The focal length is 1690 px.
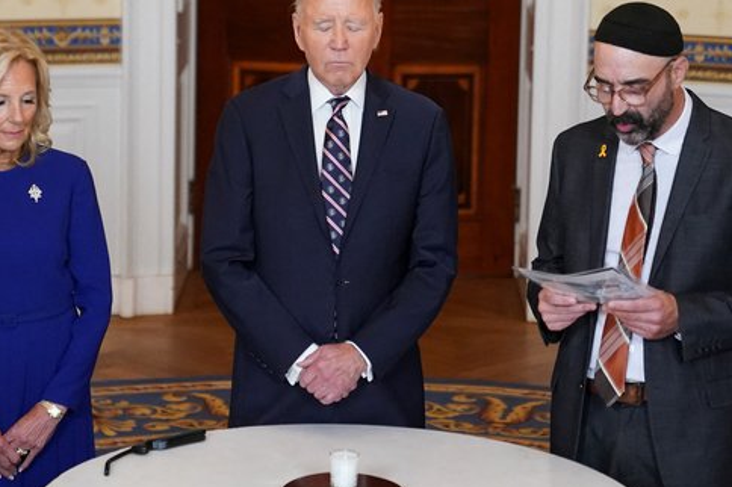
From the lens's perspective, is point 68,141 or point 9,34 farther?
point 68,141

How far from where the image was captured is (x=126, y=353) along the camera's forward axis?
22.1 ft

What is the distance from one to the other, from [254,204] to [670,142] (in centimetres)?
88

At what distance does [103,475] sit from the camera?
9.67 ft

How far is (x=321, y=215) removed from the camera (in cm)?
349

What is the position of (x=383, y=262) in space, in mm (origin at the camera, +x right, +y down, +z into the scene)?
(36, 39, 3533)

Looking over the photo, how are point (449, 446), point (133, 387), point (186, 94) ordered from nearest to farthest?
1. point (449, 446)
2. point (133, 387)
3. point (186, 94)

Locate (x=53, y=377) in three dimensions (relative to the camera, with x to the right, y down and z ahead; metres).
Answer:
(-0.65, 0.28, 3.50)

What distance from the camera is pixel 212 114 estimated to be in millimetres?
8186

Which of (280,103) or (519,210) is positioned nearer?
(280,103)

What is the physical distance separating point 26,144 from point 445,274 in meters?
0.92

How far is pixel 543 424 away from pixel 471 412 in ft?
0.95

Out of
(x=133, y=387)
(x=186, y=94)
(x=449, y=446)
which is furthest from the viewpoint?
(x=186, y=94)

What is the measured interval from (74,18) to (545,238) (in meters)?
4.15

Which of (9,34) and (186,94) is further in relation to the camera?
(186,94)

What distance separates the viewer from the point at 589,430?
330 cm

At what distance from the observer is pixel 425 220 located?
3.56 meters

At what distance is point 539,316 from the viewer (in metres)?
3.29

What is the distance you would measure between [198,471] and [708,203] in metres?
1.07

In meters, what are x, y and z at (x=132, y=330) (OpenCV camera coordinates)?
(-0.98, 0.37, 7.11)

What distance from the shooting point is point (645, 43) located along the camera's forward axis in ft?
10.2

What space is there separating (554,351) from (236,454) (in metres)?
3.94

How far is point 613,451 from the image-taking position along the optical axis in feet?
10.7
